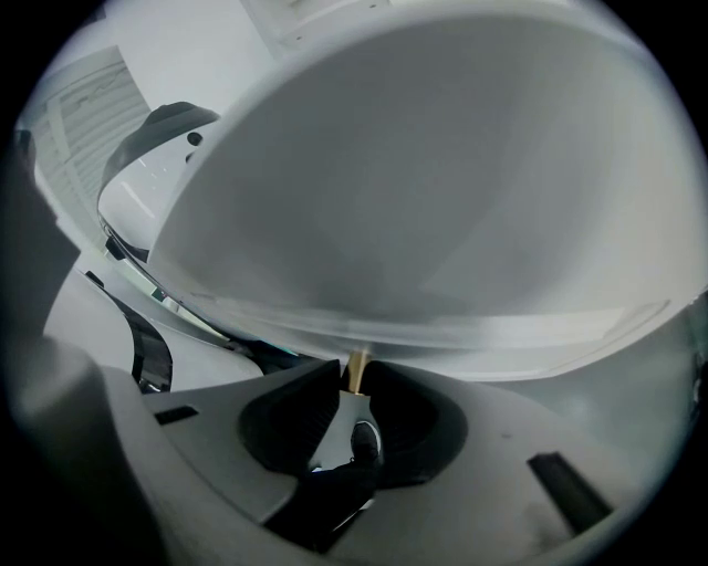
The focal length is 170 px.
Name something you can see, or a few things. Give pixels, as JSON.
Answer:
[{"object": "small tan knob", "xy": [356, 368]}]

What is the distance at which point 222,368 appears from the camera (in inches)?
18.31
